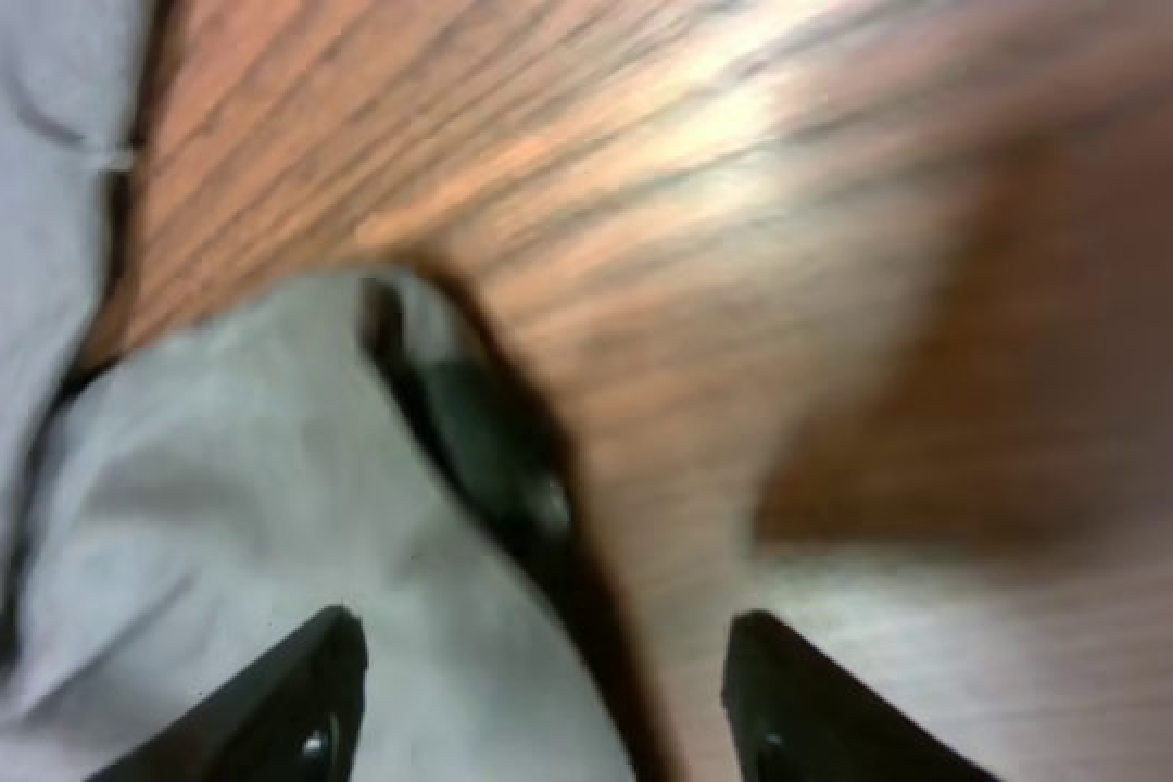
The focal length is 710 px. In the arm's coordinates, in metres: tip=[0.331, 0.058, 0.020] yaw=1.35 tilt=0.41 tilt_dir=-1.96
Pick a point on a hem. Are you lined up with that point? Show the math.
Hem: at (481, 446)
Where the gripper would land: (614, 532)
Gap right in the picture ≈ -0.023 m
Gap up in the picture ≈ 0.014 m
Picture right, in the arm's axes = (cos(yaw), sin(yaw)) = (cos(1.35), sin(1.35)) = (0.219, 0.976)
Picture up, in the arm's axes = (-sin(yaw), cos(yaw)) = (-0.976, 0.219)
Move = gap right × picture right + gap up × picture up = -0.023 × (0.219, 0.976) + 0.014 × (-0.976, 0.219) = (-0.019, -0.019) m
Goal = tip + move = (0.331, 0.058) + (-0.019, -0.019) = (0.312, 0.039) m
Distance to move = √((-0.019)² + (-0.019)²) = 0.027 m
Lined up (within 0.02 m)? 0.027 ≥ 0.02, so no
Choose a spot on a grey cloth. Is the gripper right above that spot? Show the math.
Grey cloth: at (226, 500)
Where the gripper would land: (614, 532)
Gap right in the picture ≈ -0.083 m
Gap up in the picture ≈ -0.008 m (as if seen from straight overhead; perspective puts the point's pixel above the landing spot)
Picture right, in the arm's axes = (cos(yaw), sin(yaw)) = (cos(1.35), sin(1.35)) = (0.219, 0.976)
Picture up, in the arm's axes = (-sin(yaw), cos(yaw)) = (-0.976, 0.219)
Move = gap right × picture right + gap up × picture up = -0.083 × (0.219, 0.976) + (-0.008) × (-0.976, 0.219) = (-0.010, -0.083) m
Goal = tip + move = (0.331, 0.058) + (-0.010, -0.083) = (0.321, -0.025) m
Distance to move = √((-0.010)² + (-0.083)²) = 0.084 m
Lined up (within 0.02 m)? 0.084 ≥ 0.02, so no
